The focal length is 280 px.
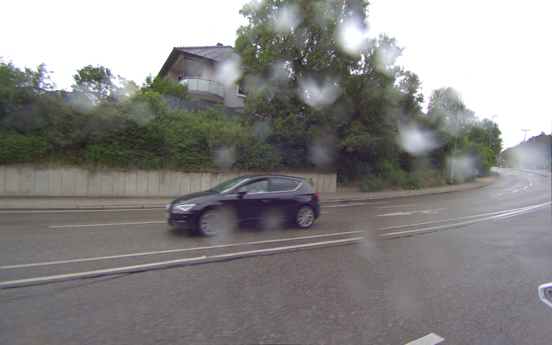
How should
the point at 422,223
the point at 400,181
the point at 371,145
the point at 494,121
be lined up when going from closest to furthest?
the point at 422,223 → the point at 371,145 → the point at 400,181 → the point at 494,121

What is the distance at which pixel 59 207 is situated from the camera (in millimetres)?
10747

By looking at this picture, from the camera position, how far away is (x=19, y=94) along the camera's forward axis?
11.8m

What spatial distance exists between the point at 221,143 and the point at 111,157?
522 centimetres

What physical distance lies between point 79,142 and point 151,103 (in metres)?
3.66

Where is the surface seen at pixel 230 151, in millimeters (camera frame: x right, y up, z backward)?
(-2567, 1217, -15241)

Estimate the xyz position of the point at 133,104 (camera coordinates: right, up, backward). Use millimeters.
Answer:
(-7093, 3290, -13907)

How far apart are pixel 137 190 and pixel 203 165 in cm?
335

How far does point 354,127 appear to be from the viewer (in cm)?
1704

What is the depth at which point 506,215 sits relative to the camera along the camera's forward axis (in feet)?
34.8

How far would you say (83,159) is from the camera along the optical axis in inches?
510

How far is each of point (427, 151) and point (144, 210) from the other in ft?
85.8

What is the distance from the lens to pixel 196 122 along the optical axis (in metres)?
15.3

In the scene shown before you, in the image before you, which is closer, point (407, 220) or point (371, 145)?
point (407, 220)

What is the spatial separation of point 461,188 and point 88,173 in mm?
27767

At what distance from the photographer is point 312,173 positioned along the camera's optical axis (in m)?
18.0

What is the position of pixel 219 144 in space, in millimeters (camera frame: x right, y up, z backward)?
(-3135, 1576, -15211)

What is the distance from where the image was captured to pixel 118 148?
13.2 meters

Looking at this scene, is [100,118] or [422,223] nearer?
[422,223]

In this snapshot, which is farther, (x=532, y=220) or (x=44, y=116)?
(x=44, y=116)

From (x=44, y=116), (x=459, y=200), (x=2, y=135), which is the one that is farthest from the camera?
(x=459, y=200)

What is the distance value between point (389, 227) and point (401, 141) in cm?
1789

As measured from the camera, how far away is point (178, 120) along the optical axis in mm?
15355
